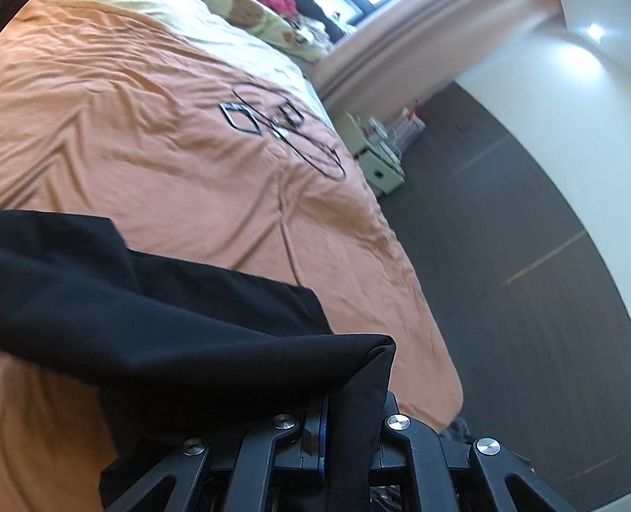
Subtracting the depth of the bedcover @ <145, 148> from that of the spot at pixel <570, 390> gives 18.7 inches.
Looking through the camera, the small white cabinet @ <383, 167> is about 61.7 inches away.
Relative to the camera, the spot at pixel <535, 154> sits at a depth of 46.0 inches.
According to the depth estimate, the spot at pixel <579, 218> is 38.3 inches from the camera.
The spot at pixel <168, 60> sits 19.7 inches from the camera.
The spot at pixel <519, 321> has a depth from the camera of 42.9 inches.
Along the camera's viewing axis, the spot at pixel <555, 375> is 35.7 inches out.
